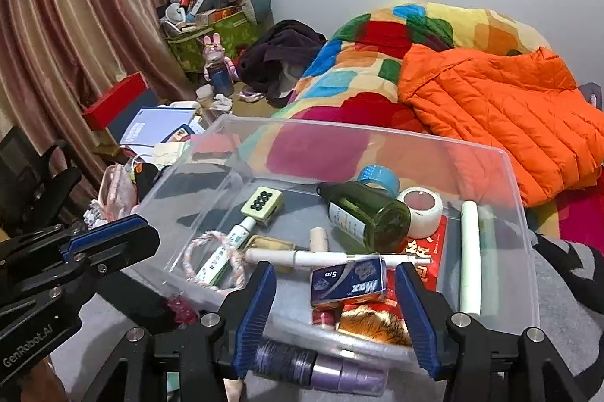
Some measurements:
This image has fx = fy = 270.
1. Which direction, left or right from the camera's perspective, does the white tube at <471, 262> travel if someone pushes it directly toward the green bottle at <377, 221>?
left
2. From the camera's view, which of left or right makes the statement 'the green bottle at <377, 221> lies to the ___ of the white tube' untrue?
right
